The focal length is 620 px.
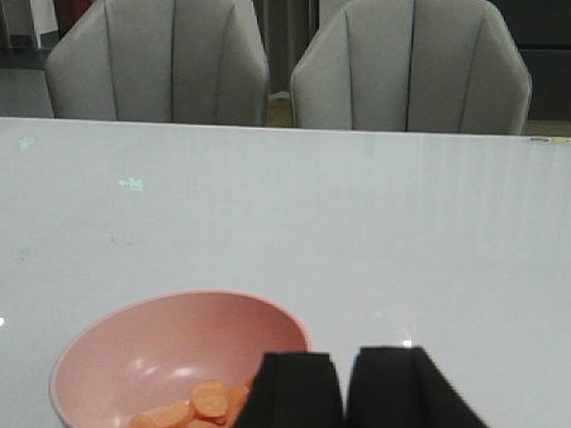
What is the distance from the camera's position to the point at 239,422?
0.09 metres

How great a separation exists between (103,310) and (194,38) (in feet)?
3.36

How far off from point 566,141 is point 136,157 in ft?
1.91

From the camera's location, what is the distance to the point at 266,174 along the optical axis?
0.75 meters

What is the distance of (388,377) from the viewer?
101 mm

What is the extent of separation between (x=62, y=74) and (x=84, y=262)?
0.92m

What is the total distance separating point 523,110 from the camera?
45.98 inches

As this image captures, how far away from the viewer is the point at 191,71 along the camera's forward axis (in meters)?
1.42

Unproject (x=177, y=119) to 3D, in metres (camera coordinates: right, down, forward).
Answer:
(-0.246, -0.216, 1.460)

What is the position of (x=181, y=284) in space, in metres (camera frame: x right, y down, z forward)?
(-0.085, 0.058, 0.521)

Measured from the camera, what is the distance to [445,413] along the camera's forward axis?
8.7cm

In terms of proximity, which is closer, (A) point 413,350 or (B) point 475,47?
(A) point 413,350

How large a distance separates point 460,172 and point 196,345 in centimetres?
45.7

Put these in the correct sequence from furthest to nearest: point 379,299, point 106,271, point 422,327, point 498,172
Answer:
point 498,172 > point 106,271 > point 379,299 > point 422,327

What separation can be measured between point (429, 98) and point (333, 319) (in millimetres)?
931

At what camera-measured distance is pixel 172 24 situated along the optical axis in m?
1.43

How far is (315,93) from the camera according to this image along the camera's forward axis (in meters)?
1.27

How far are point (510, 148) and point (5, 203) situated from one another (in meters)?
0.62

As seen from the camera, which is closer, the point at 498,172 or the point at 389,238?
the point at 389,238

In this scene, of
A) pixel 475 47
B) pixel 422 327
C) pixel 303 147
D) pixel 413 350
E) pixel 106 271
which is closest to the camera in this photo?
pixel 413 350

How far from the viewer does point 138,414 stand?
14.56 inches

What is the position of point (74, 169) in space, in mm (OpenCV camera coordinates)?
(-255, -54, 782)
